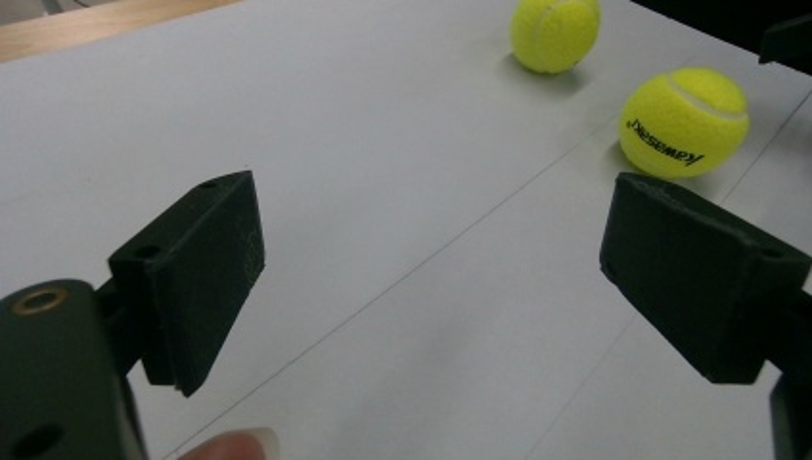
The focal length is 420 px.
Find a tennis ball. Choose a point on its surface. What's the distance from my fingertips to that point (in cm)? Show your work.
Where the fingertips would meet: pixel (424, 212), depth ≈ 10.8 cm
Tennis ball: pixel (684, 127), depth ≈ 23.2 cm
Forward = object depth - fingertip depth = 23.2 - 10.8 = 12.4 cm
Right of the fingertips ≈ 15.2 cm
Down from the fingertips ≈ -5.3 cm
Straight-line distance = sqrt(forward^2 + right^2 + down^2) = sqrt(12.4^2 + 15.2^2 + (-5.3)^2) = 20.3 cm
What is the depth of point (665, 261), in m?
0.081
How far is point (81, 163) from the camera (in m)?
0.231
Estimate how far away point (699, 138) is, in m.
0.231
